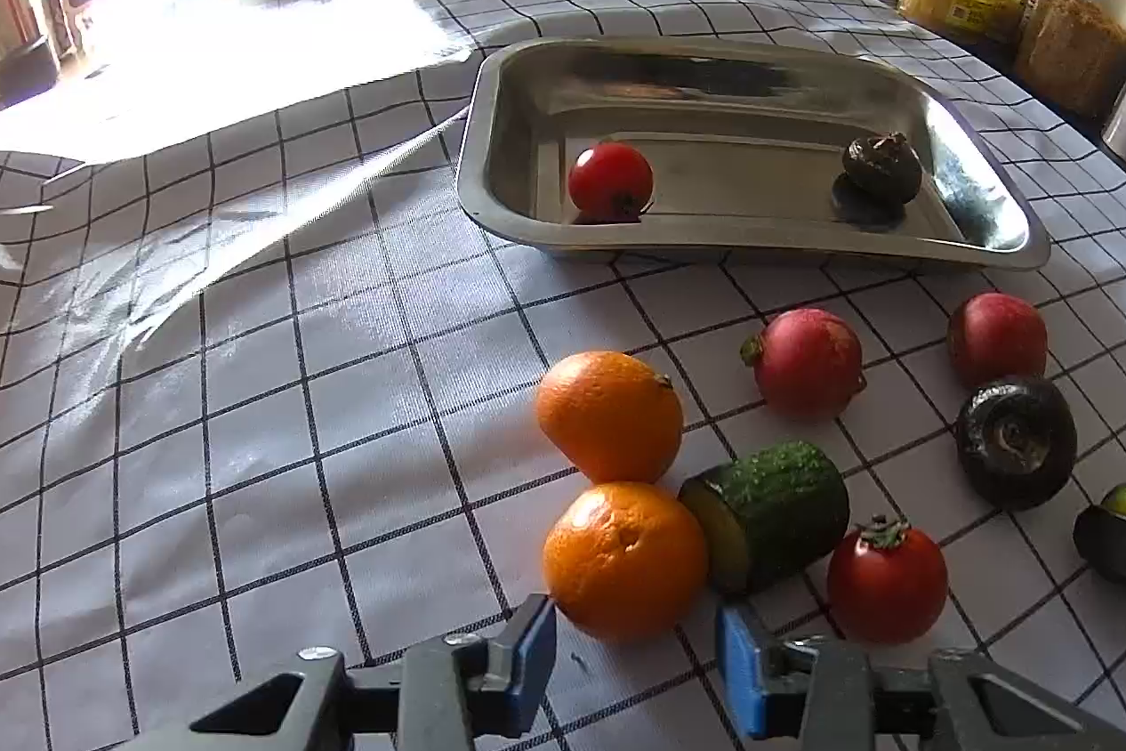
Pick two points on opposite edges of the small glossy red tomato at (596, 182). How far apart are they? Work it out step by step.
True span: about 3.4 cm
Edges: (566, 183), (653, 181)
Apparent span = sqrt((653 - 566)^2 + (183 - 181)^2) = 87 px
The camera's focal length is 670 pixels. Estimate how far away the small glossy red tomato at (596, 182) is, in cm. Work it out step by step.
Distance from the camera = focal length * true span / apparent span = 670 * 3.4 / 87 = 26.2 cm
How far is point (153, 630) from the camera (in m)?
0.155
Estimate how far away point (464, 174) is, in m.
0.224
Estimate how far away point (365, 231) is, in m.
0.252
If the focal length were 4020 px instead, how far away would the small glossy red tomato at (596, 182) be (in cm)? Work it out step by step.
Distance from the camera = focal length * true span / apparent span = 4020 * 3.4 / 87 = 157.1 cm
